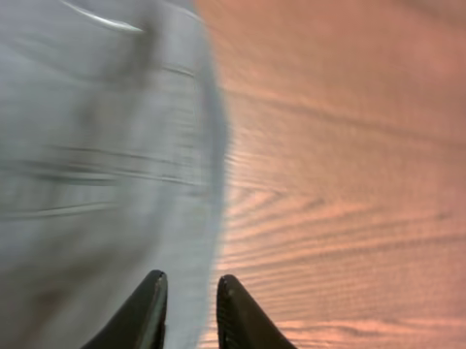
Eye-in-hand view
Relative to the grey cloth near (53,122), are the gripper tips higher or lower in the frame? lower
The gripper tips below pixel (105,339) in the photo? no
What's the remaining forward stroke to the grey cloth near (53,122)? 163 millimetres
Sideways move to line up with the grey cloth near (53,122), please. left 107 millimetres
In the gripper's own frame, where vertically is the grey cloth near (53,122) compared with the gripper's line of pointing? up 3 millimetres
